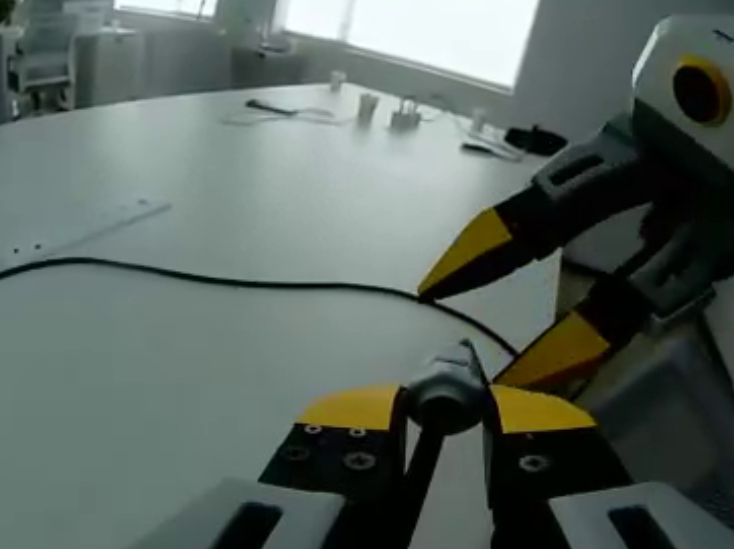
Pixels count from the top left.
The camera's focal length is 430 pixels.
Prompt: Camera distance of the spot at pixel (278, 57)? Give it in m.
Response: I'd estimate 2.49 meters.

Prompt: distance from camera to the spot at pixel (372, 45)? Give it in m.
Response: About 2.50 meters.

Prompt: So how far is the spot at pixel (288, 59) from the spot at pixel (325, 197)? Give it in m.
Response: Just about 2.22 meters.

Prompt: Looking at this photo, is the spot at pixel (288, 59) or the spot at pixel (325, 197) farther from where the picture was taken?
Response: The spot at pixel (288, 59) is more distant.

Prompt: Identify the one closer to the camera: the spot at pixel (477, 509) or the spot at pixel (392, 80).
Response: Should be the spot at pixel (477, 509).

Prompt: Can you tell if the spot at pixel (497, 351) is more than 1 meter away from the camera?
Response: no

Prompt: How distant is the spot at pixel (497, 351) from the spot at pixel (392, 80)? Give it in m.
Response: It comes to 2.38 meters.

